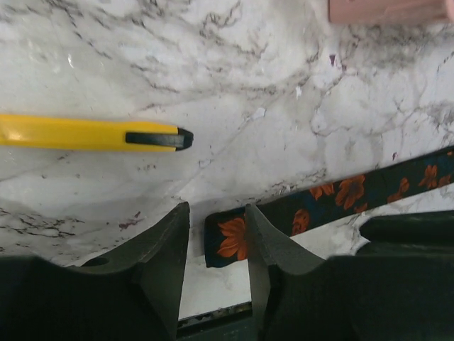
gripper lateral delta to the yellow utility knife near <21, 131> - left by 0.085 meters
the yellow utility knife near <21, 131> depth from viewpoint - 0.122 meters
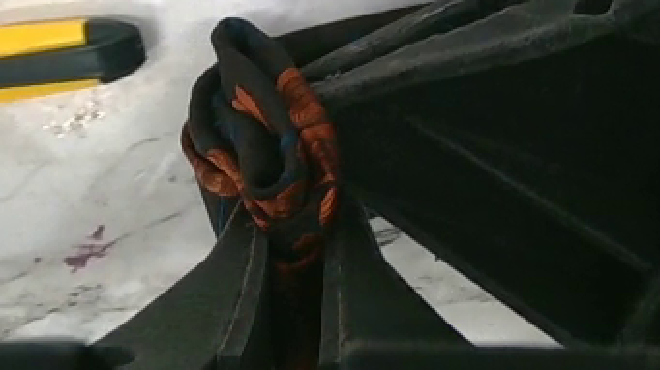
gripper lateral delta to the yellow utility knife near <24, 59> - left by 0.058 meters
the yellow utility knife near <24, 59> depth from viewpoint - 0.155 meters
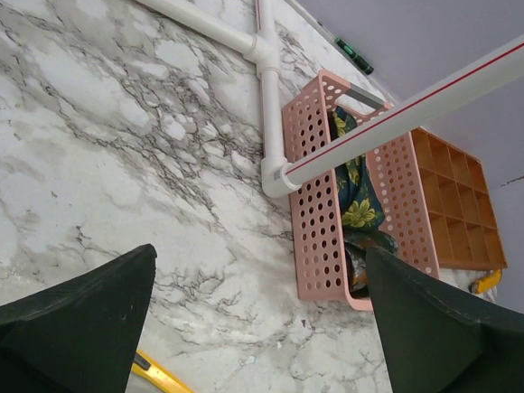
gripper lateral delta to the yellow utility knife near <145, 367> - left by 0.101 meters
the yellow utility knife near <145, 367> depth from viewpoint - 0.290 meters
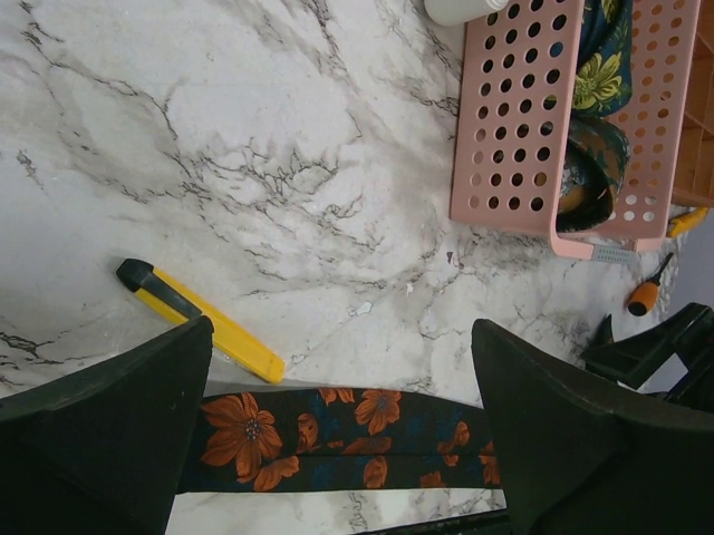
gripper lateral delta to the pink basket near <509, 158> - right by 0.101 meters
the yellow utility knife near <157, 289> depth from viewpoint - 0.184 meters
